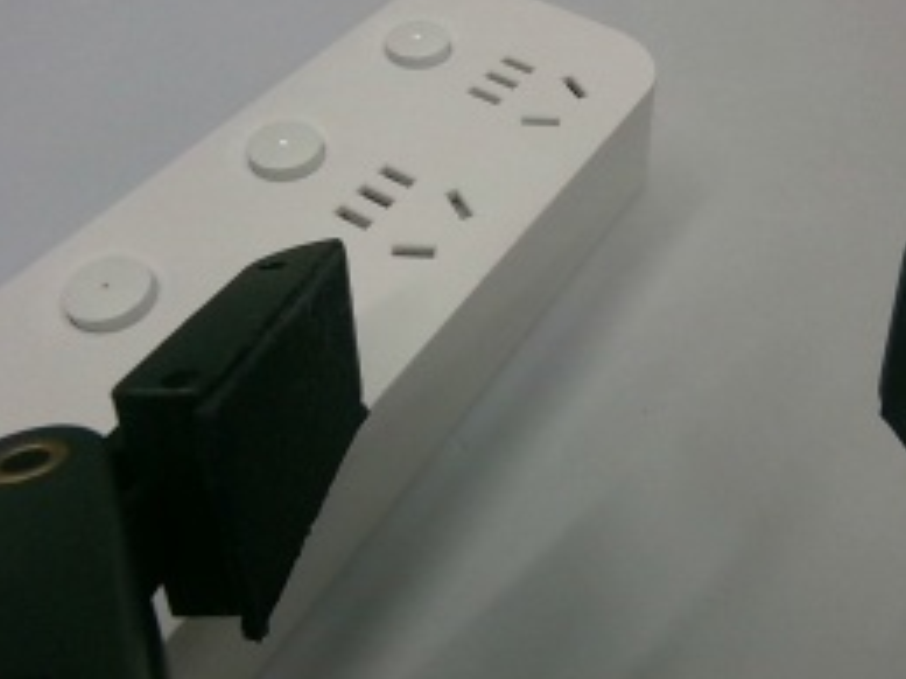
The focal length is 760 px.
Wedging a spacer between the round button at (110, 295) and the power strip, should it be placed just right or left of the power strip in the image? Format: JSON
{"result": "left"}
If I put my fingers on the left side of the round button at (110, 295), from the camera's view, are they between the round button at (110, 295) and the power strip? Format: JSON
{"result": "no"}
